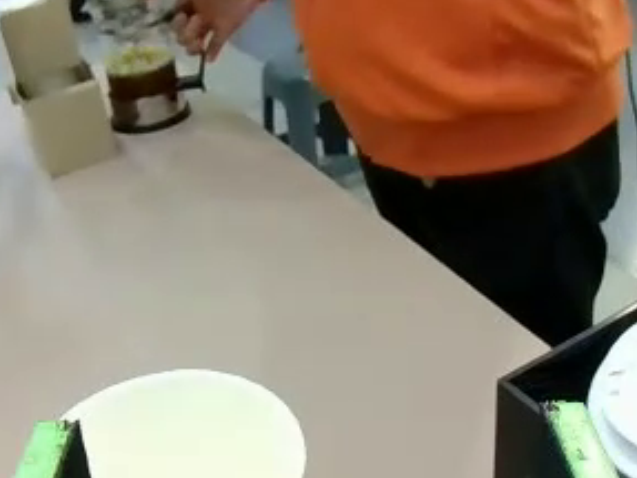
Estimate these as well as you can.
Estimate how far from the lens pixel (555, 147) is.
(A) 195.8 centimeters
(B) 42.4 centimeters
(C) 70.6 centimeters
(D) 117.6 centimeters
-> (C) 70.6 centimeters
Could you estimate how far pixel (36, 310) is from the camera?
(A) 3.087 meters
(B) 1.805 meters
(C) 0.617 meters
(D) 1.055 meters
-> (C) 0.617 meters
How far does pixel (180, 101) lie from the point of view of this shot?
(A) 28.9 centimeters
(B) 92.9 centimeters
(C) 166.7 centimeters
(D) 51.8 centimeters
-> (B) 92.9 centimeters
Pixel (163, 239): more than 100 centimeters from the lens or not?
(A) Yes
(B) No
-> (B) No
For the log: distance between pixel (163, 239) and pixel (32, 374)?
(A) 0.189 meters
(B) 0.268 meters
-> (A) 0.189 meters
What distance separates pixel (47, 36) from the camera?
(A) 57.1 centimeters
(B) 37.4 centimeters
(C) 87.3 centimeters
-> (C) 87.3 centimeters
